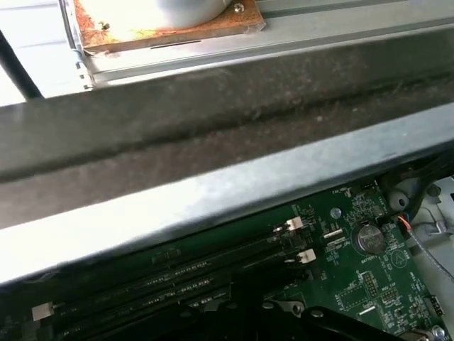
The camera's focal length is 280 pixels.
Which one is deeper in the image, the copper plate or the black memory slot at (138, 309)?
copper plate

